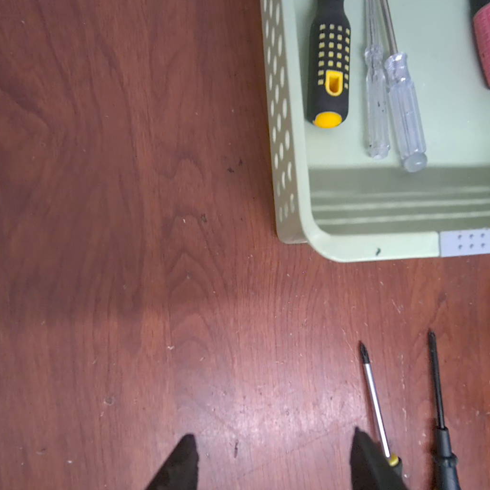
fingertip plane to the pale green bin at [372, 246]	6.4 cm
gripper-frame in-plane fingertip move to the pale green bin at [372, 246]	right: 4.0 cm, up: 2.9 cm
